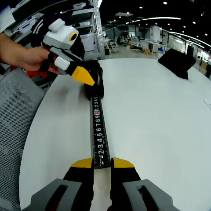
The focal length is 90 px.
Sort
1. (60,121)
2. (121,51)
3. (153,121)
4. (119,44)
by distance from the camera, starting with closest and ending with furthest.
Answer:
(153,121), (60,121), (121,51), (119,44)

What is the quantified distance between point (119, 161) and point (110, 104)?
0.142 m

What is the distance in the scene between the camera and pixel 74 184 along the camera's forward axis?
47mm

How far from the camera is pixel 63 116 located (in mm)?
200

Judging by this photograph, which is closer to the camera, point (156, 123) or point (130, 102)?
point (156, 123)

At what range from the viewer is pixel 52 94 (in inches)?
10.98

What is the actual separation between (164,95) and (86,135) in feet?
0.748

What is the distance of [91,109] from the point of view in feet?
0.608

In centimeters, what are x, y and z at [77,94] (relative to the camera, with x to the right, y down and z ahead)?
(-7.8, -3.1, 25.7)

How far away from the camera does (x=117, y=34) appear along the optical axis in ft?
13.523

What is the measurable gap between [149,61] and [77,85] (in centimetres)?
41.6

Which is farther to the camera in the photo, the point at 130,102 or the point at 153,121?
the point at 130,102

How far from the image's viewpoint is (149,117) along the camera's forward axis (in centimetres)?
17.8

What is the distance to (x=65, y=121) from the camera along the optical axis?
0.621ft

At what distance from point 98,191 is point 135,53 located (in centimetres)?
417.1

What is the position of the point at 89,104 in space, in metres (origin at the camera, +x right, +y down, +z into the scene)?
(-0.039, -0.004, 0.223)

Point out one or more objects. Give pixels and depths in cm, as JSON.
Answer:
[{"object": "blade", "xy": [99, 132], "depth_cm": 13.9}, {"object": "case", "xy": [99, 87], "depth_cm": 20.9}]

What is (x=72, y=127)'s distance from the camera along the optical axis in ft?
0.575
